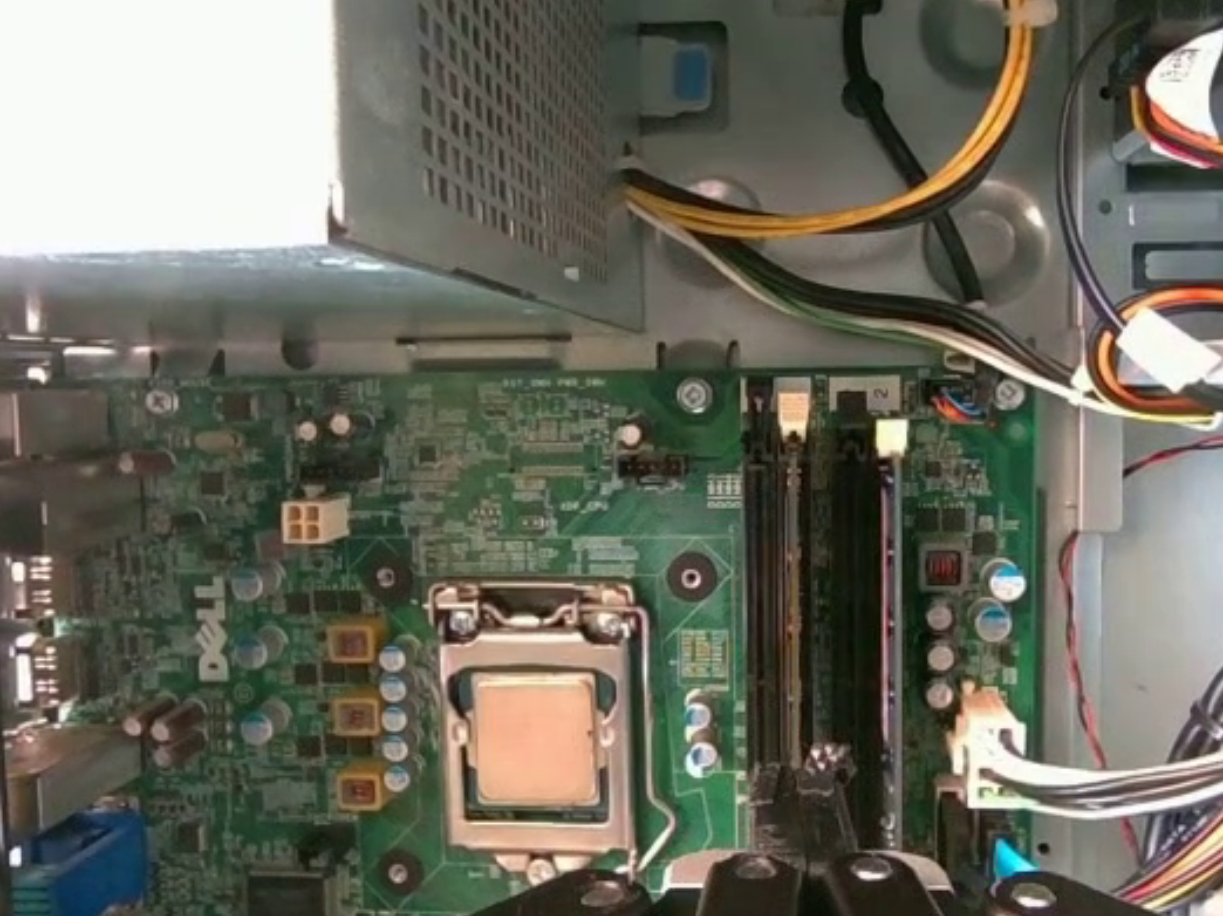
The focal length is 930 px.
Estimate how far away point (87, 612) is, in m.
0.23
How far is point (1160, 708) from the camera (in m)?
0.23
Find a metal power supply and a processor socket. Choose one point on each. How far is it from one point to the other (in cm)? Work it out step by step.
Metal power supply: pixel (460, 80), depth ≈ 10.7 cm
Processor socket: pixel (537, 732), depth ≈ 22.0 cm
Difference across the image ≈ 11.2 cm
Depth difference = 22.0 - 10.7 = 11.3 cm
Straight-line distance = √(difference across the image² + depth difference²) = √(11.2² + 11.3²) = 15.9 cm
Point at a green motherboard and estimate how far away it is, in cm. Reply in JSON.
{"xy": [577, 504], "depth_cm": 22.3}
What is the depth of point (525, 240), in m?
0.13
